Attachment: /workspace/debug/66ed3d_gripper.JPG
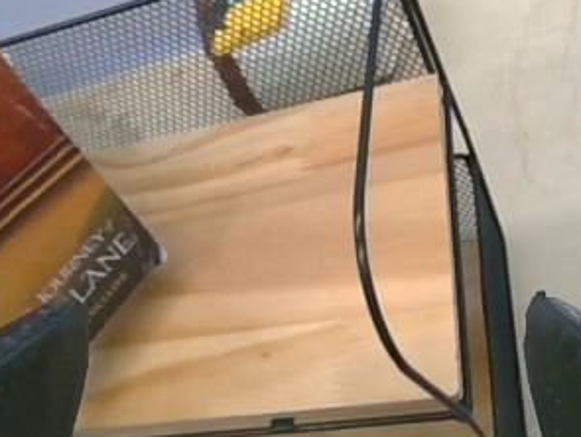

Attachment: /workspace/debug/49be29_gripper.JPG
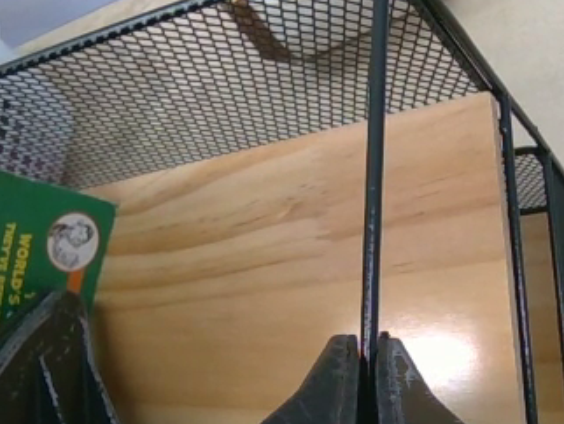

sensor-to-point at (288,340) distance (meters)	0.235
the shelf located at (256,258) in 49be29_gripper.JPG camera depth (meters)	0.250
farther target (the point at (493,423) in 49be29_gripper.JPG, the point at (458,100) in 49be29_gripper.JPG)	point at (458,100) in 49be29_gripper.JPG
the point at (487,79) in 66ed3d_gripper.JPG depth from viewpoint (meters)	0.547
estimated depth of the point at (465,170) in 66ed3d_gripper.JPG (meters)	0.405
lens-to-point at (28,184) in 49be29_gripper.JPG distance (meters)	0.252
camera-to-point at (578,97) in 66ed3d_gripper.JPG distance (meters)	0.510
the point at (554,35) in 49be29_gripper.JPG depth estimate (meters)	0.380
